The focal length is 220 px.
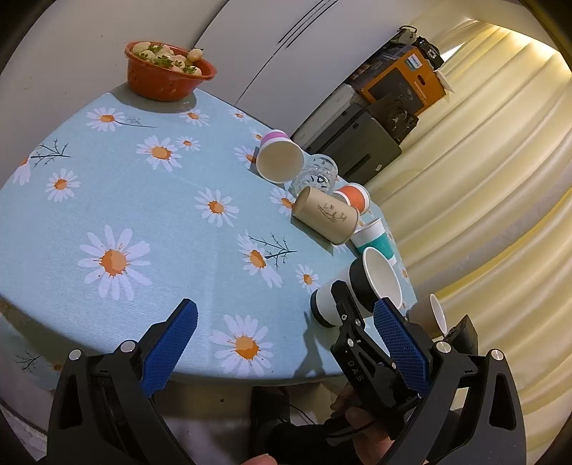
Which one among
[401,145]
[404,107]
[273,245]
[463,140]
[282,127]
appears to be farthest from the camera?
[282,127]

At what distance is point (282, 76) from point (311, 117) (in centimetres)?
40.0

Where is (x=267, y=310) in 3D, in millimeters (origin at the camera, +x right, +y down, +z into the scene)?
(-20, 71, 214)

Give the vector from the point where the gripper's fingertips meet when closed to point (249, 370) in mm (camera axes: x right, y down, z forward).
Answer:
(-31, 77, 33)

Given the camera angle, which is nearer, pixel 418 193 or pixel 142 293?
pixel 142 293

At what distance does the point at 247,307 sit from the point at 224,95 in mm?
1583

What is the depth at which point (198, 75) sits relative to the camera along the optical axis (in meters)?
0.256

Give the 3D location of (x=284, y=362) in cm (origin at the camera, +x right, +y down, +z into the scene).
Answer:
(-0.3, 11.8, 18.9)

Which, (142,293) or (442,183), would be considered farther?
(442,183)

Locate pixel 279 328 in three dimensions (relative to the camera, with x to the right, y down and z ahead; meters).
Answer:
(-0.008, 0.089, 0.209)

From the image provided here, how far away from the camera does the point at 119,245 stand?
0.145 meters

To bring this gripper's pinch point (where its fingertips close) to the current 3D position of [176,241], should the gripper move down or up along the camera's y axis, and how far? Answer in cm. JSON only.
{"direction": "up", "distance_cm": 3.3}

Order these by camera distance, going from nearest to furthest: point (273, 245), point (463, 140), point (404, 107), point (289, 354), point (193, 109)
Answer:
point (289, 354) < point (273, 245) < point (193, 109) < point (463, 140) < point (404, 107)

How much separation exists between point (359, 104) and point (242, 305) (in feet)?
4.791

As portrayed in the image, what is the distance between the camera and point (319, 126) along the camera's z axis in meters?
1.401

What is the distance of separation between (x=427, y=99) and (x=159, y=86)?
62.81 inches

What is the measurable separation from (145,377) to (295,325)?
0.609ft

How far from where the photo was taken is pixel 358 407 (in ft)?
0.567

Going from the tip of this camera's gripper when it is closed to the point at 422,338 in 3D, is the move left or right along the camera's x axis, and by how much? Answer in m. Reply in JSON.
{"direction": "right", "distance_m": 0.056}

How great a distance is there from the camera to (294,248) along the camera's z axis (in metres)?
0.297

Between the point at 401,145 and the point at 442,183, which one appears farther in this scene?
the point at 401,145

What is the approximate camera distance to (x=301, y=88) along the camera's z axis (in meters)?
1.294

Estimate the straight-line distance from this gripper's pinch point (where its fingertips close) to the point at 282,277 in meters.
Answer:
0.123

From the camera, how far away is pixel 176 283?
0.547ft

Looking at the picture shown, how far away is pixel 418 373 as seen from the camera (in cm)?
6.3

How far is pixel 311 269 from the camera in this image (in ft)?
0.969

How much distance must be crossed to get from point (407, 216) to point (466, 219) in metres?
0.366
